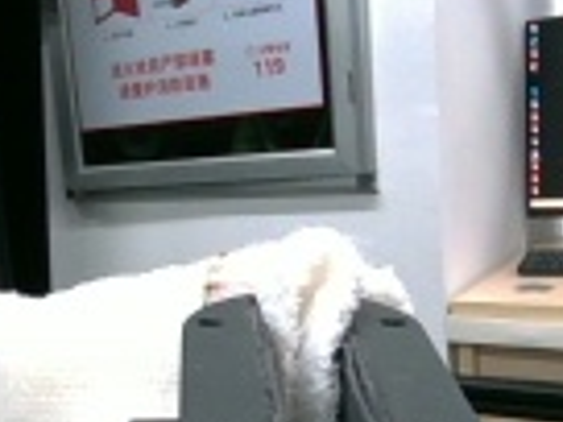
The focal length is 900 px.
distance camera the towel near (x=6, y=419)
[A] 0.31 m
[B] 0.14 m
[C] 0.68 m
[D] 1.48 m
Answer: B
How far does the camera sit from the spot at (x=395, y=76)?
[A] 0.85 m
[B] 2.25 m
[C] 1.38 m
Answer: C
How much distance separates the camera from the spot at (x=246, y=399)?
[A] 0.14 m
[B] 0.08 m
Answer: B
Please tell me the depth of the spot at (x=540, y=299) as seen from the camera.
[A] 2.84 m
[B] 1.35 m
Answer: B
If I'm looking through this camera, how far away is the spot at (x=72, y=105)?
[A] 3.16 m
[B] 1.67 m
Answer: B
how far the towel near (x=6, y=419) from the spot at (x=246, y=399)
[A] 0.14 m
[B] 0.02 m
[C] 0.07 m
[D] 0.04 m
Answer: C
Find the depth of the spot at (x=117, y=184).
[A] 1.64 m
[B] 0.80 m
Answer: A
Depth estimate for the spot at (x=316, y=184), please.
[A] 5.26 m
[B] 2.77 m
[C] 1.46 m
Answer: C
